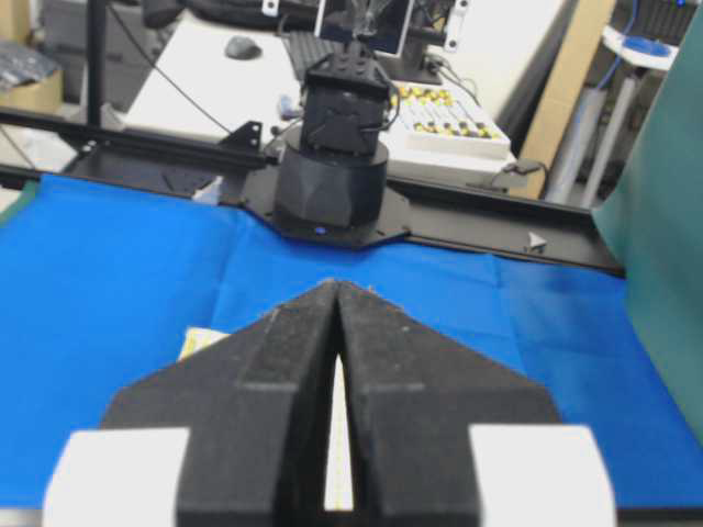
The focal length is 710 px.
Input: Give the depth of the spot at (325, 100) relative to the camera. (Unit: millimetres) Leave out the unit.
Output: 706
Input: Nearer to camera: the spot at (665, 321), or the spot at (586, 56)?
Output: spot at (665, 321)
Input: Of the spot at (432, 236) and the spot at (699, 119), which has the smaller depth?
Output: spot at (699, 119)
